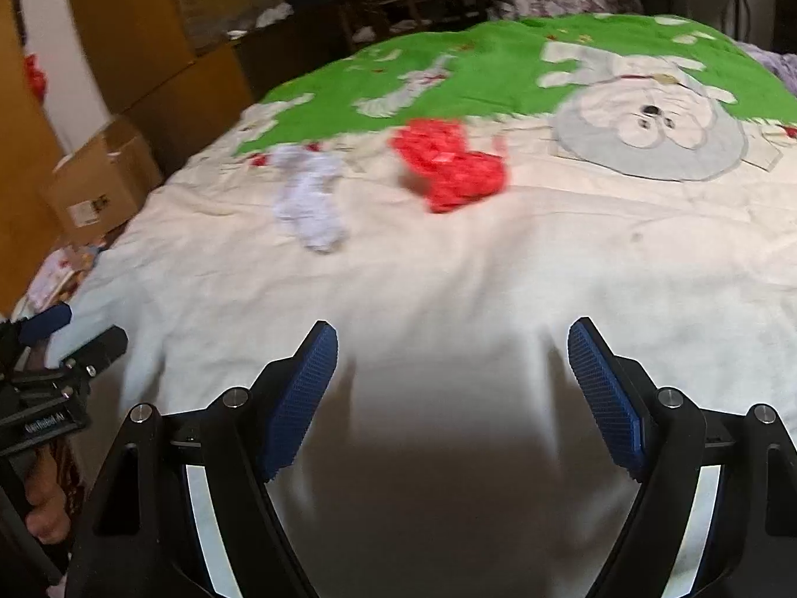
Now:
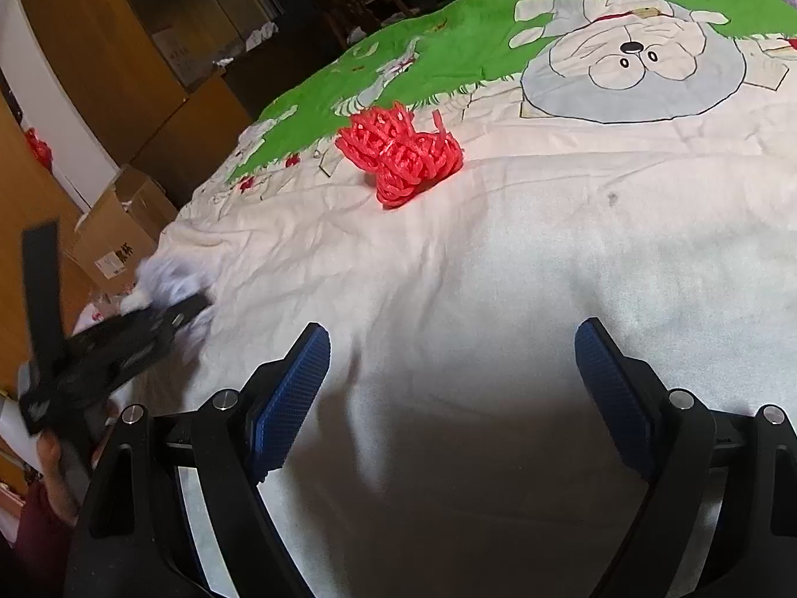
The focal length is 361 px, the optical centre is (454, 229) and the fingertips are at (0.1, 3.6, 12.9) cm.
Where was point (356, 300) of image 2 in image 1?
[399, 291]
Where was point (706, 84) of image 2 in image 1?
[711, 156]
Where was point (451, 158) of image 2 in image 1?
[501, 179]
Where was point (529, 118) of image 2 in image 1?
[560, 157]
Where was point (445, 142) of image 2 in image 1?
[497, 164]
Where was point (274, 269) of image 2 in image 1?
[305, 249]
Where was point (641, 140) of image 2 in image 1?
[655, 194]
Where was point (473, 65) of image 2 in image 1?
[503, 94]
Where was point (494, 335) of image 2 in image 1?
[533, 333]
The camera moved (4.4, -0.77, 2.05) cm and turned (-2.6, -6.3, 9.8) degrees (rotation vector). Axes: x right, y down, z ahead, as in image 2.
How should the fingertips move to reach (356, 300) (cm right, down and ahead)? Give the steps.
Match in image 1: (399, 291)
Lens distortion: small
Corrected for the turn = (399, 291) rotated by (2.6, 6.3, -9.8) degrees = (449, 279)
Disparity in x = 449 - 356 = 93 px
Pixels from centre = 449 - 454 = -5 px
Depth = (focal length * move right - pixels from centre * move ahead) / disparity = (361 * 4.4 - (-5) * 2.05) / 93 = (1588.4 - (-10.25)) / 93 = 1598.65 / 93 = 17.2 cm
Right of the camera ≈ -4.8 cm
Down from the camera ≈ 3.5 cm
From the fingertips = (right, down, depth) - fingertips = (-4.8, 3.5, 17.2) - (0.1, 3.6, 12.9) = (-4.9, -0.1, 4.3) cm
If I closed now, would that point be between the fingertips? no
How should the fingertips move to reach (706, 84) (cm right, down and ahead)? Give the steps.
Match in image 1: (711, 156)
Lens distortion: too large to triangulate
Depth ≈ 16.2 cm
Right of the camera ≈ 14.9 cm
Down from the camera ≈ -8.6 cm
From the fingertips = (right, down, depth) - fingertips = (14.9, -8.6, 16.2) - (0.1, 3.6, 12.9) = (14.8, -12.2, 3.3) cm
If I closed now, would that point be between the fingertips? no
